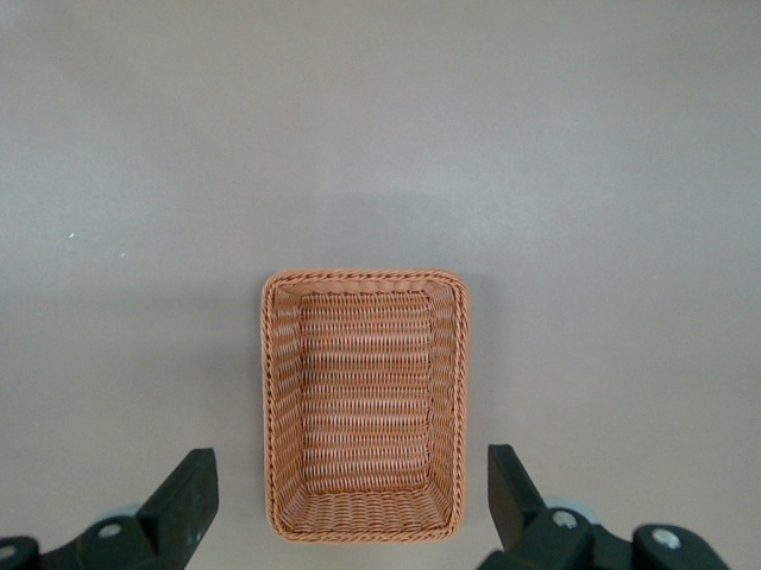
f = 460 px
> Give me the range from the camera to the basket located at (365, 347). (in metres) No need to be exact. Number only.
0.60
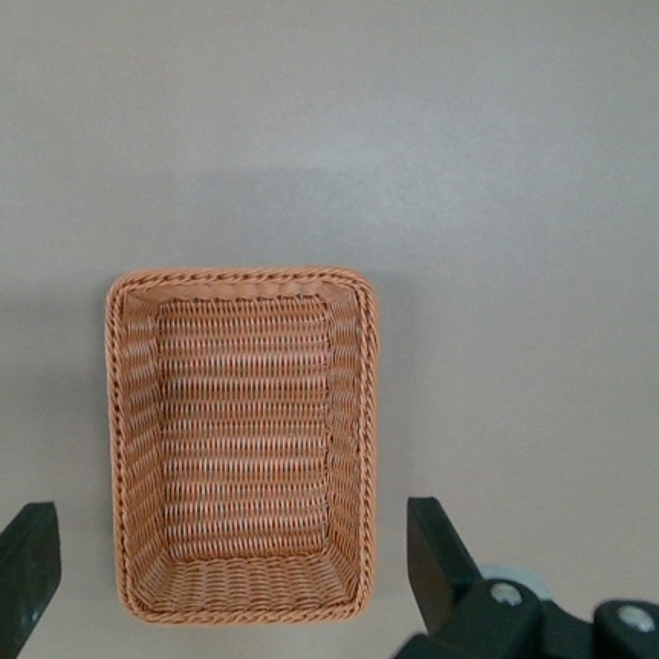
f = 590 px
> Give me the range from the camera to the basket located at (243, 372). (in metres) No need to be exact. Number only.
0.59
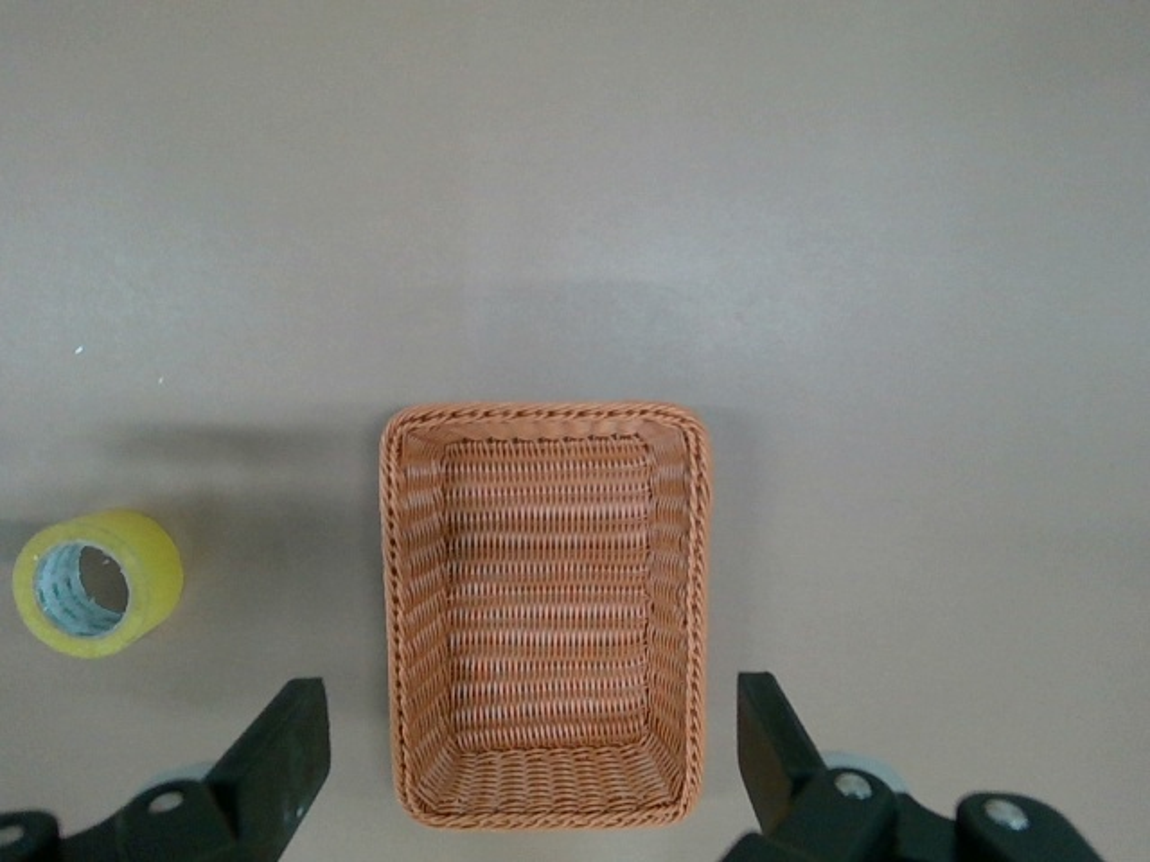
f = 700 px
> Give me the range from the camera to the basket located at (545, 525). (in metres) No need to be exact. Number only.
0.57
